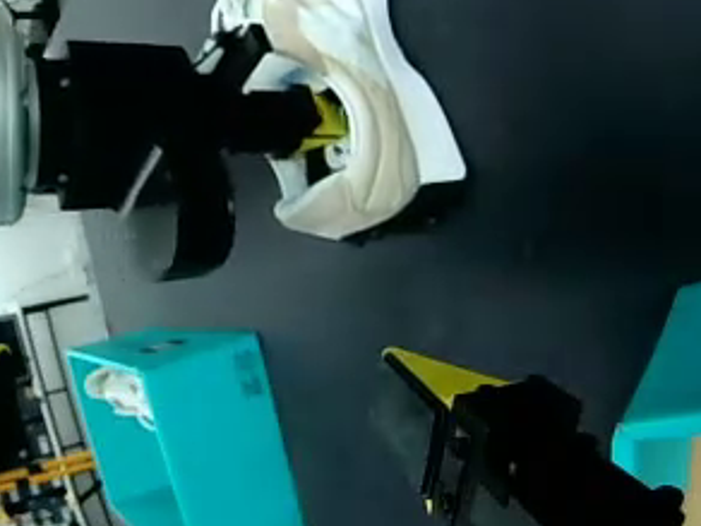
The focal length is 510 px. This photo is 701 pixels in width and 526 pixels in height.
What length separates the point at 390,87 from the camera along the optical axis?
313 millimetres

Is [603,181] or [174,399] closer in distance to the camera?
[603,181]

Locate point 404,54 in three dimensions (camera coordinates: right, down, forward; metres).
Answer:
(0.044, -0.142, 0.335)

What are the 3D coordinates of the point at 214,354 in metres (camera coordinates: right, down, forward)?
(-0.136, 0.097, 0.512)

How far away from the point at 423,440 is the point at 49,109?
18.9 cm

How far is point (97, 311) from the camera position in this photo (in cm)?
306.9

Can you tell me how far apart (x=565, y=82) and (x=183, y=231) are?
226mm

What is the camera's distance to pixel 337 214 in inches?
11.40

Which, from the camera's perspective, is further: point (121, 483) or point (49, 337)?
point (49, 337)

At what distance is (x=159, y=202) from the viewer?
202 millimetres

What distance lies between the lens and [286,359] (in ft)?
1.716

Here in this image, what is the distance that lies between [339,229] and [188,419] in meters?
0.298

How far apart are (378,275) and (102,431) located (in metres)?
0.601

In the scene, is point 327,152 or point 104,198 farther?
point 327,152

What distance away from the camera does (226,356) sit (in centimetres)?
52.2

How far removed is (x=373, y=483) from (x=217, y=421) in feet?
0.570

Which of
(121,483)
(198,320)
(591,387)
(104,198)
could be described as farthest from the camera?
(121,483)

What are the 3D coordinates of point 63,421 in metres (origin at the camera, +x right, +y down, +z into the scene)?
(-1.747, 1.112, 2.805)

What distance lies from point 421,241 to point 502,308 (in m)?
0.080

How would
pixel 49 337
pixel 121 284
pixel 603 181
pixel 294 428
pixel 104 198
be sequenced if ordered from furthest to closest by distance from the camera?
pixel 49 337 → pixel 121 284 → pixel 294 428 → pixel 603 181 → pixel 104 198

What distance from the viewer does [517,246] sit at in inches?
12.51

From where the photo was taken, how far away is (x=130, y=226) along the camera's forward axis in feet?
0.744

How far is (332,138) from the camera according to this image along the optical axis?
1.033 ft
